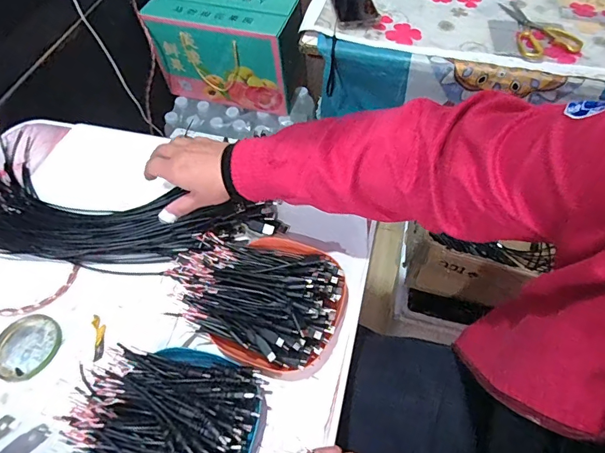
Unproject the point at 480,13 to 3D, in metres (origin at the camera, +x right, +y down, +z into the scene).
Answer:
(0.343, -0.412, 0.735)

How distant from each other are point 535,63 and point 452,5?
8.40 inches

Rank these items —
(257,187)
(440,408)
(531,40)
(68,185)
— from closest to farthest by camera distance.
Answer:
(257,187) < (440,408) < (68,185) < (531,40)

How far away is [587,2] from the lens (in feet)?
2.399

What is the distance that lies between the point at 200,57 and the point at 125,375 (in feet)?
2.433

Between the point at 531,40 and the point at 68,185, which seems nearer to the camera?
the point at 68,185

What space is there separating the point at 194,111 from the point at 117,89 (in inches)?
9.41

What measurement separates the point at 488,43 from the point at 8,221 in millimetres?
778

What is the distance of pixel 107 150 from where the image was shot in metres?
0.645

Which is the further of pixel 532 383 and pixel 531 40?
pixel 531 40

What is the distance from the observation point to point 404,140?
1.224ft

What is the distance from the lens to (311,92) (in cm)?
110.6

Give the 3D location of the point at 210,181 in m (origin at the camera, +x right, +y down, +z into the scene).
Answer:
(-0.099, -0.052, 0.464)

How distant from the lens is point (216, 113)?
1.080m

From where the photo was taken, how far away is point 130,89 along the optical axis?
3.025ft

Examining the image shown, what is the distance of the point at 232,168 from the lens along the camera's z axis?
444mm

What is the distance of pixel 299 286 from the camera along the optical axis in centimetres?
42.7

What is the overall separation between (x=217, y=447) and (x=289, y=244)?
0.213 metres

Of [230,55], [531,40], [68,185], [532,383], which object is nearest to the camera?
[532,383]

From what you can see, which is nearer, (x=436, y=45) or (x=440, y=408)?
(x=440, y=408)

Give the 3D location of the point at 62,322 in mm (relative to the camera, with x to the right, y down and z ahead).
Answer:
(-265, 103, 509)

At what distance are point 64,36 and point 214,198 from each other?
52.0 cm

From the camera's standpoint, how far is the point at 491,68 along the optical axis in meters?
0.660
